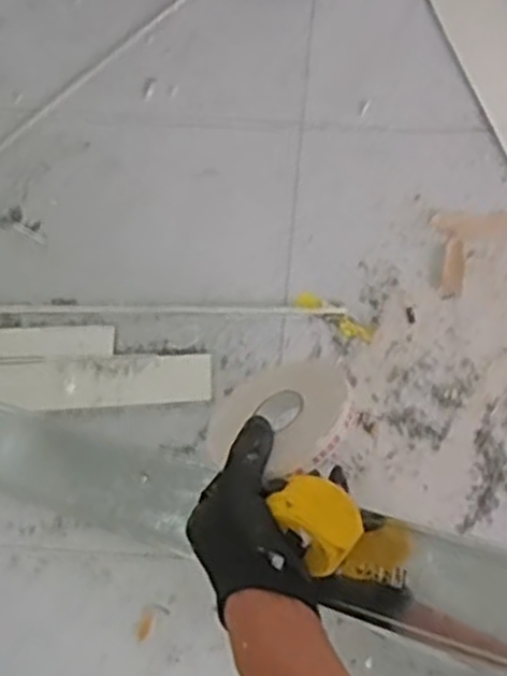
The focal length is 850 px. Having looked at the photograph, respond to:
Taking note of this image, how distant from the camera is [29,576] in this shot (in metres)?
1.272

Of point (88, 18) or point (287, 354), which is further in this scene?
point (88, 18)

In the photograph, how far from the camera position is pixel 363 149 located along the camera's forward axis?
4.794ft

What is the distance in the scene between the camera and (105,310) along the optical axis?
54.51 inches

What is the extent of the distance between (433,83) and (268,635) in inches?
48.38

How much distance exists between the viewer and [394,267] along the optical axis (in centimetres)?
138.7

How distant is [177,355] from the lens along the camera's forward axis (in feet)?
4.455

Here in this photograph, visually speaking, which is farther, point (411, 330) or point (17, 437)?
point (411, 330)

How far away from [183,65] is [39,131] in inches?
10.54

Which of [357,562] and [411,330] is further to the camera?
[411,330]

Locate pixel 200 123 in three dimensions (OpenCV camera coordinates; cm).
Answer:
(-8.9, -37.1, 149.3)

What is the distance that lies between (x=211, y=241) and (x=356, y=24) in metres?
0.482

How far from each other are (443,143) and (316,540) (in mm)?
1083

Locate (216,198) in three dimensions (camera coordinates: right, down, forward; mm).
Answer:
(-58, -230, 1422)

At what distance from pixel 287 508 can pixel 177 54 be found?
115.0 cm

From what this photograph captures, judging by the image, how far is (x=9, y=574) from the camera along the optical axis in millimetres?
1268

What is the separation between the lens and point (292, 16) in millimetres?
1515

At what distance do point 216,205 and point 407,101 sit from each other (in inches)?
15.22

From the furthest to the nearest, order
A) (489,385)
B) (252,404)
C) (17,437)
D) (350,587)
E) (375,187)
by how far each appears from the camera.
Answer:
(375,187), (489,385), (17,437), (252,404), (350,587)

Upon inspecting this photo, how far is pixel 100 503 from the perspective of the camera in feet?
2.184

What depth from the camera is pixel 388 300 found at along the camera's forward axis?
1.366 metres

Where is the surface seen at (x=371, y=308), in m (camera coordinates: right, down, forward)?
(0.191, -0.047, 1.358)

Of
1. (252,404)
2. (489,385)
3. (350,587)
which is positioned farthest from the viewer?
(489,385)
